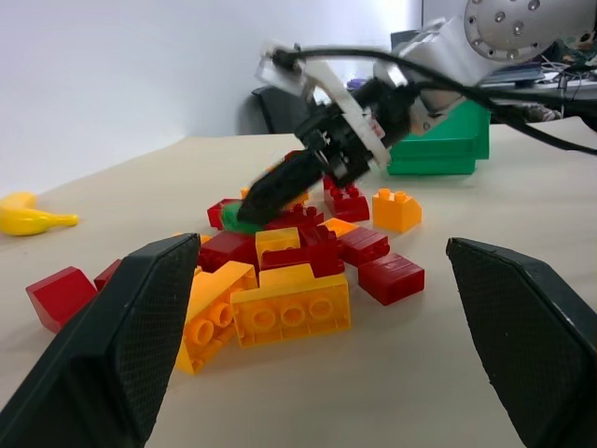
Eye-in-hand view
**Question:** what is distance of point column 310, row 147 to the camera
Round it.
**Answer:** 0.24 metres, roughly.

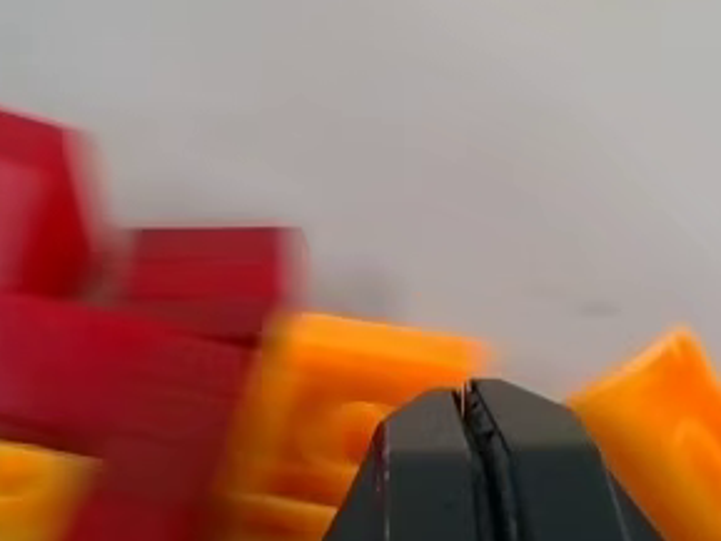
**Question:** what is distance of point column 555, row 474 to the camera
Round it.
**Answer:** 0.07 metres, roughly.

